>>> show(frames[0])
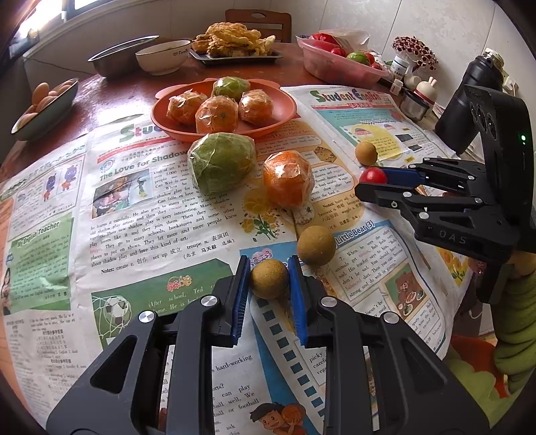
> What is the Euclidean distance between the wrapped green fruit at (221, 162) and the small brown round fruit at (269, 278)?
7.9 centimetres
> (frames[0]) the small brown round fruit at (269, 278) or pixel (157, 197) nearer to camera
the small brown round fruit at (269, 278)
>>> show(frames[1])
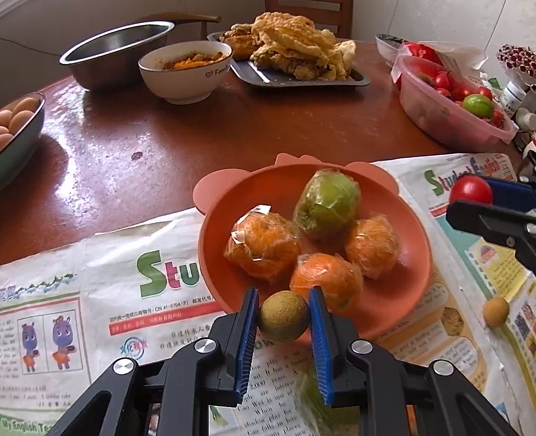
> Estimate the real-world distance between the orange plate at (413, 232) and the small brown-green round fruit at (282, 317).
13.1 centimetres
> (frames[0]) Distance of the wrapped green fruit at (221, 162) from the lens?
13.1 centimetres
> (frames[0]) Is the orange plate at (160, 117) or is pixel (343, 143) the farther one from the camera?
pixel (343, 143)
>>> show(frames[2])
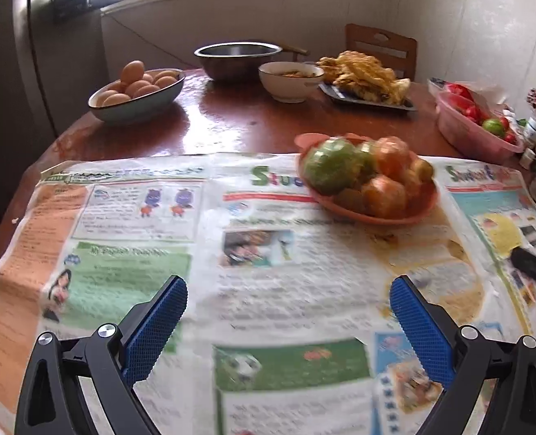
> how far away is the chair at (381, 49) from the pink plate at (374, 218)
122.7 centimetres
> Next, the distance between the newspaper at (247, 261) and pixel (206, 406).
11.5 centimetres
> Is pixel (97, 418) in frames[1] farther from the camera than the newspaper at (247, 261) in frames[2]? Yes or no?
no
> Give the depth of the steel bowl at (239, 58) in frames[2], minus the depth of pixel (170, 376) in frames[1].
33.7 centimetres
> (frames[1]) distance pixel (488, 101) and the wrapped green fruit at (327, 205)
30.6 centimetres
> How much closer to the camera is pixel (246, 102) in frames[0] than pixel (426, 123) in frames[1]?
11.1 centimetres
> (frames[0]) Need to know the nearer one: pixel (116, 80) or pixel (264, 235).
pixel (264, 235)
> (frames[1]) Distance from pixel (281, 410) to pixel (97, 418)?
10.8 centimetres
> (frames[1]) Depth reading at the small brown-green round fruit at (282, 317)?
10.4 centimetres
